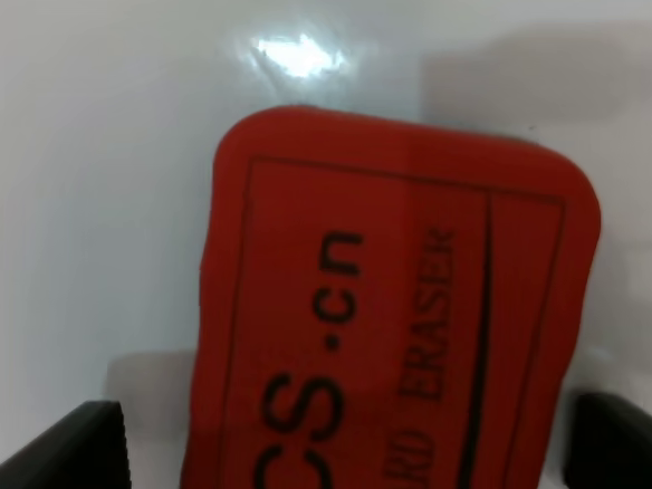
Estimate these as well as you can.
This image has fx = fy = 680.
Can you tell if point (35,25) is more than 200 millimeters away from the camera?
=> No
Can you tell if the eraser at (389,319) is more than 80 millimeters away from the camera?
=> Yes
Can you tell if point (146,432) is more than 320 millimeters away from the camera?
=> No
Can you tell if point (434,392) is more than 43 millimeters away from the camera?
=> Yes
